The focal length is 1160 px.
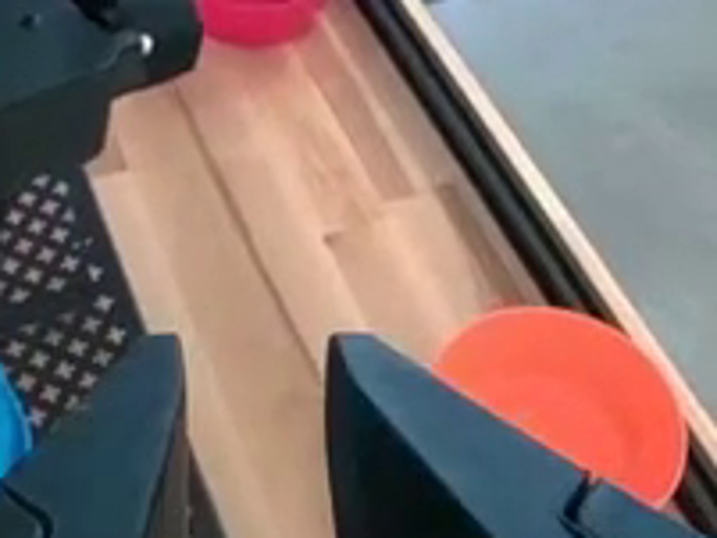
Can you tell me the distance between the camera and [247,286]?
0.645 metres

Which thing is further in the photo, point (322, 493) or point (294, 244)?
point (294, 244)

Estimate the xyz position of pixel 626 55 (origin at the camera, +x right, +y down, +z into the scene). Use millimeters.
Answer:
(426, -351, 1970)

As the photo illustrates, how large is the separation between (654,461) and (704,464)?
36 mm

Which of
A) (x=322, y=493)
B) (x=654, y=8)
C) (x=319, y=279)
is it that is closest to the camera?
(x=322, y=493)

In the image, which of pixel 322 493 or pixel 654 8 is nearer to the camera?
pixel 322 493

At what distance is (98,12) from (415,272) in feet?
1.263

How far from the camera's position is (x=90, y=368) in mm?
456

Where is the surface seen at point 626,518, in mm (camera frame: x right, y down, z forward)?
(16, 15, 76)

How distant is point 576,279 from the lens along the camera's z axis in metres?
0.652

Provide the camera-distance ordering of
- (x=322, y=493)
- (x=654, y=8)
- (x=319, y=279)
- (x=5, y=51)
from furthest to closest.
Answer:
1. (x=654, y=8)
2. (x=319, y=279)
3. (x=322, y=493)
4. (x=5, y=51)

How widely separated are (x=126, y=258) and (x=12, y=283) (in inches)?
6.83

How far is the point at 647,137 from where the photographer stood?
1.870m

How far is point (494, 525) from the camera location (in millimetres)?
75

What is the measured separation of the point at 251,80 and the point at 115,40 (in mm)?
449

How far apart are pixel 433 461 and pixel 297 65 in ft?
2.228

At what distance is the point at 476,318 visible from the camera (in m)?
0.649

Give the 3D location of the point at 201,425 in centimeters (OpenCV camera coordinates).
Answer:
(-8.1, 8.0, 59.5)

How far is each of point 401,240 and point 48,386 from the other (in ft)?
0.896

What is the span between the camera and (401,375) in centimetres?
10.0

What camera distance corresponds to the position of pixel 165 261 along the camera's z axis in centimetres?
64.9

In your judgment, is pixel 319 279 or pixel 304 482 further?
pixel 319 279

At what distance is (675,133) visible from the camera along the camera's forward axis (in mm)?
1875
